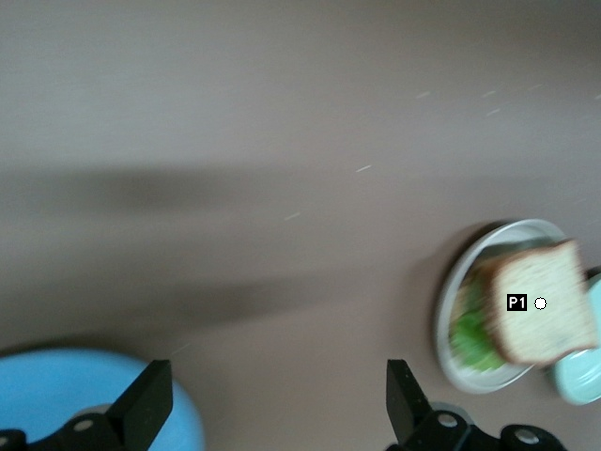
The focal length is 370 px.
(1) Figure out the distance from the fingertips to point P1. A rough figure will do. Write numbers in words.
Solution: thirteen inches
